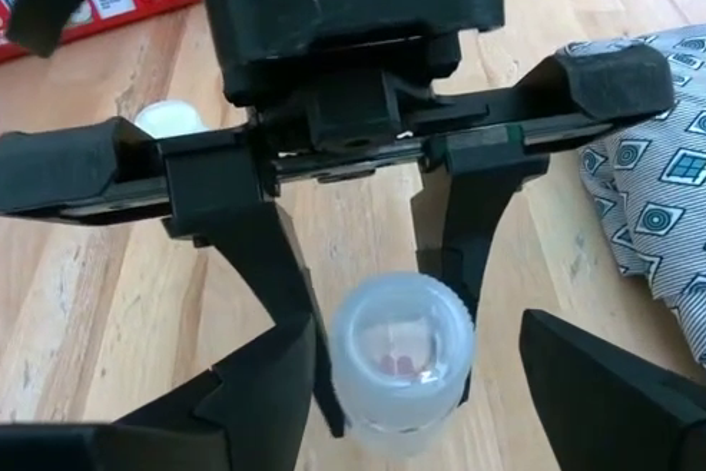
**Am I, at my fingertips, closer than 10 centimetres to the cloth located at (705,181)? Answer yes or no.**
No

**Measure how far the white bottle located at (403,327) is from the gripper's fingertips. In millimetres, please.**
Roughly 7 millimetres

